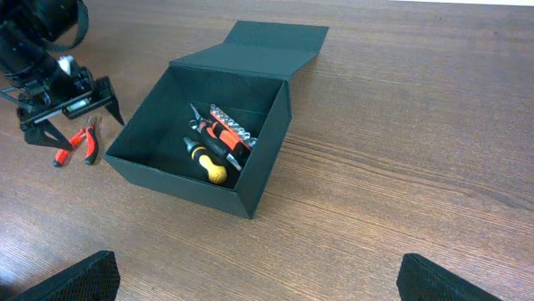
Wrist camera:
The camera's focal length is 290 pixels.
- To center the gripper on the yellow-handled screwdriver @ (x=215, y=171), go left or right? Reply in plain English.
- The lateral correction needed for the yellow-handled screwdriver @ (x=215, y=171) is to the left.
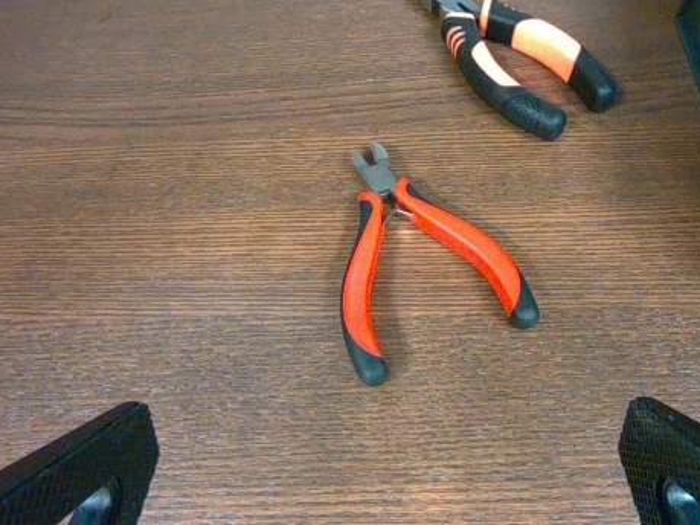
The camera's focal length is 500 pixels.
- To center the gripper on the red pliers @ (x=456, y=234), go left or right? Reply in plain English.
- The lateral correction needed for the red pliers @ (x=456, y=234) is to the right.
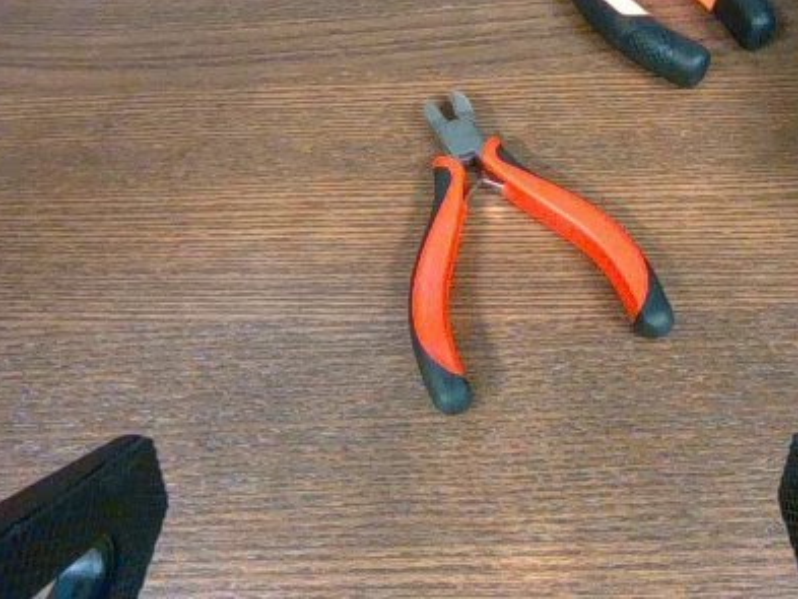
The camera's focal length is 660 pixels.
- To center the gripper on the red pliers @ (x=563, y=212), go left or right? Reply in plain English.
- The lateral correction needed for the red pliers @ (x=563, y=212) is to the right.
